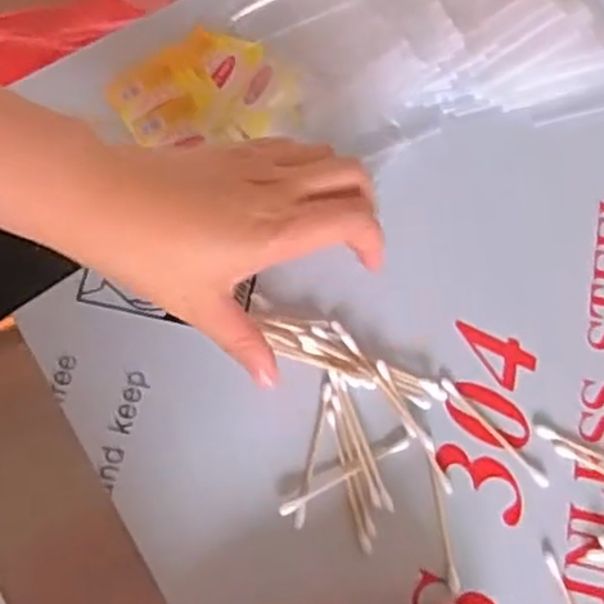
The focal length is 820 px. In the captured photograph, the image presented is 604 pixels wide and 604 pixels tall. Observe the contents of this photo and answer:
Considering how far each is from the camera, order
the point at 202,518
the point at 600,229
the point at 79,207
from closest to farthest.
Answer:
the point at 79,207 → the point at 202,518 → the point at 600,229

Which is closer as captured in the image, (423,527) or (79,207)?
(79,207)

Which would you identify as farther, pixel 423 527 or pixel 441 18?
pixel 441 18

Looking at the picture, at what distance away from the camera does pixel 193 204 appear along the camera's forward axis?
1.168 feet

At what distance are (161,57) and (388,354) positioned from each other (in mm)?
215

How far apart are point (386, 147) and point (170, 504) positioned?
223mm

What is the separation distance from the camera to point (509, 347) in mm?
438

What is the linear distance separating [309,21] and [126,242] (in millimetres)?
198

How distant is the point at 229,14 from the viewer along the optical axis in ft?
1.576

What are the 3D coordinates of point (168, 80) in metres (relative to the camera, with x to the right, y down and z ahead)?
(-0.076, -0.127, 0.461)

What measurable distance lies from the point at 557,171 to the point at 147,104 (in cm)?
23.9

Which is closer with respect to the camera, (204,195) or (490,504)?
(204,195)

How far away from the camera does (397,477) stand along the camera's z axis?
1.366 feet

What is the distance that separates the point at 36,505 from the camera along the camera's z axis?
748 millimetres

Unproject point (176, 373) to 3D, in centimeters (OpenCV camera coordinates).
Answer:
(-6.5, 3.6, 42.8)

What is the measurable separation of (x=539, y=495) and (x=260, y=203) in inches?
8.01

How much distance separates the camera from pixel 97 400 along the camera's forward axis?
42.2 centimetres

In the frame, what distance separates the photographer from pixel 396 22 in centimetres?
46.7

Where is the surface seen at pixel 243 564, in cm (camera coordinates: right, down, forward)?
(-2.7, 12.2, 39.4)

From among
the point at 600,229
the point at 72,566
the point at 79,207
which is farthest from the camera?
the point at 72,566

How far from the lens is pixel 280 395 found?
1.397ft

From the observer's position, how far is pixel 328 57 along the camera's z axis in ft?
1.519

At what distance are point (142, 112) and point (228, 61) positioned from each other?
2.29 inches
